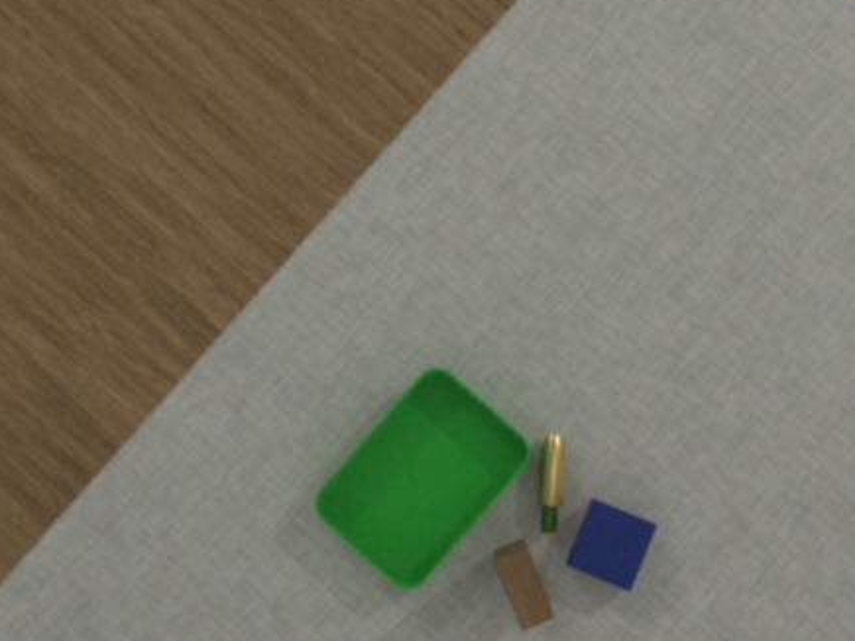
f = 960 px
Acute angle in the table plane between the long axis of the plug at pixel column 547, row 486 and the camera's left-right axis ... 86°
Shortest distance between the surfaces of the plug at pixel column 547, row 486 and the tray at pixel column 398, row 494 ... 0.5 centimetres
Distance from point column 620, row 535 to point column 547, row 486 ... 4.4 centimetres
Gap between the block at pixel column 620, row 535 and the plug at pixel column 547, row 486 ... 1.1 centimetres
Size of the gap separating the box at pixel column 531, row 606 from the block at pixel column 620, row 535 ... 1.6 centimetres
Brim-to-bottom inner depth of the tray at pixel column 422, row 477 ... 1.7 centimetres
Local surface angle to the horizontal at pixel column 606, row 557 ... 0°
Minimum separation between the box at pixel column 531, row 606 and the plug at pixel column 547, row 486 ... 1.0 centimetres
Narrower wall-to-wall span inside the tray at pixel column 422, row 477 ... 6.7 centimetres
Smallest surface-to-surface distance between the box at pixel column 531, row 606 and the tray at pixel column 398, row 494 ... 1.7 centimetres
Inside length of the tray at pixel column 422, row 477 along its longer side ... 9.6 centimetres
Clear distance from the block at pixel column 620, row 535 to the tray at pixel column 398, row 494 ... 3.9 centimetres
